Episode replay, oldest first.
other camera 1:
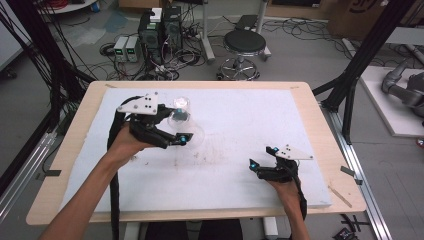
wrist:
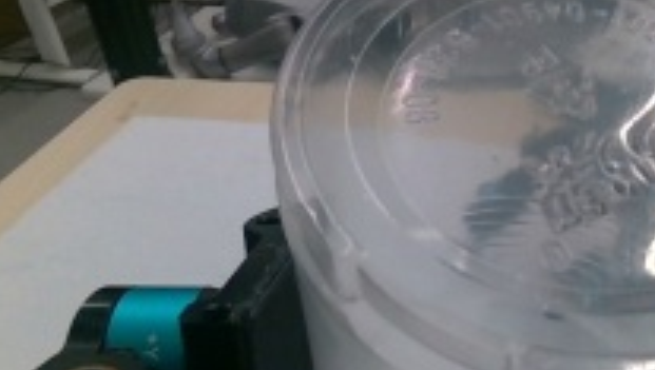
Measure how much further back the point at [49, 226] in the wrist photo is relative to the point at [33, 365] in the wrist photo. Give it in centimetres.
The gap is 11.9 cm.
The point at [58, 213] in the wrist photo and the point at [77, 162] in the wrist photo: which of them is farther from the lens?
the point at [77, 162] in the wrist photo
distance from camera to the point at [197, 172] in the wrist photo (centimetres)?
57.6 cm from the camera.
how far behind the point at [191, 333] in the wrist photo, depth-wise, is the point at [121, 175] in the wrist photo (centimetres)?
Just about 50.7 cm.
